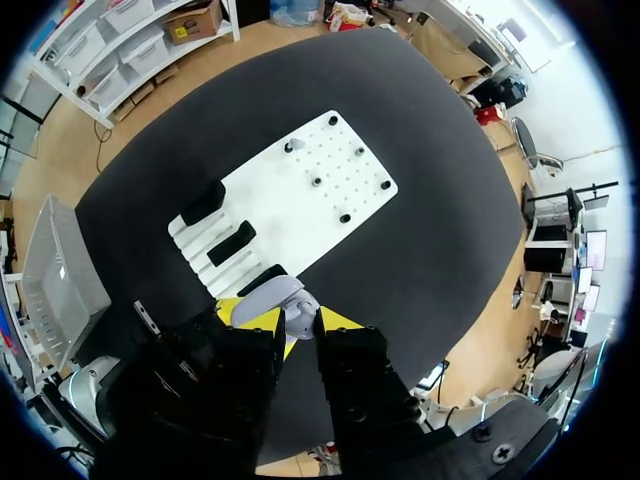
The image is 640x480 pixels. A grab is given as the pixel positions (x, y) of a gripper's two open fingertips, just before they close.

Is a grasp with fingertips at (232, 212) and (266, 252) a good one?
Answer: Yes

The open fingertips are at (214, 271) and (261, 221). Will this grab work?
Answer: Yes

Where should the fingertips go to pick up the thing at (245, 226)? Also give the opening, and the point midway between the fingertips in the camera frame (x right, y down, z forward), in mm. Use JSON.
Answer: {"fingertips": [[224, 230], [245, 258]], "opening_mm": 43, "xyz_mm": [-89, 13, 248]}

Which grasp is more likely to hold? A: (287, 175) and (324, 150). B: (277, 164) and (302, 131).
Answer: B

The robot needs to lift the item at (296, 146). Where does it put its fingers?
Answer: [[287, 161], [306, 141]]

